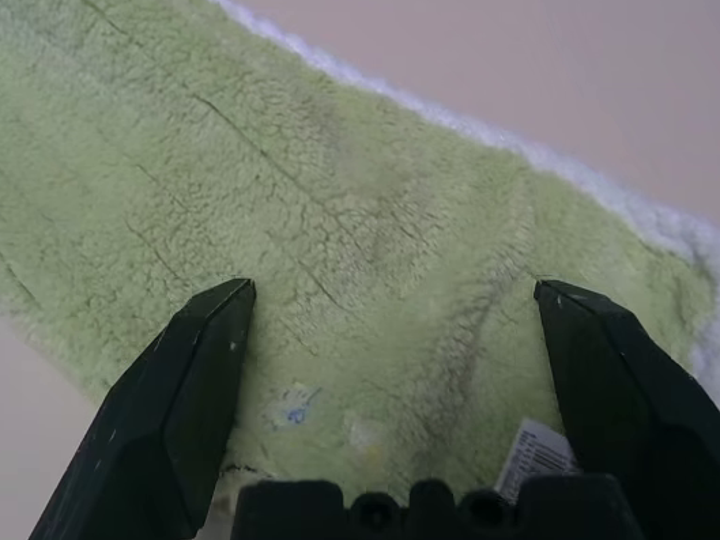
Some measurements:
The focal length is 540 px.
> The spot at pixel (244,216) closer than 7 cm to the lens?
nope
> Tell me how far into the scene the spot at pixel (474,525) sits, measured from the camera. No need to be exact.
Maybe 6 cm.
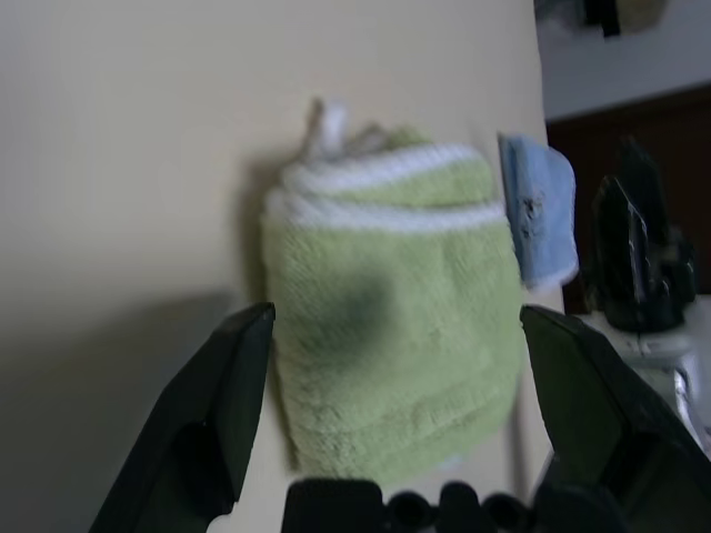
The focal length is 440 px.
> The spot at pixel (134,225) closer than 6 cm to the lens?
nope
> Tell me how far into the scene the spot at pixel (113,103) sits, measured from the camera. No need to be exact.
Maybe 12 cm.
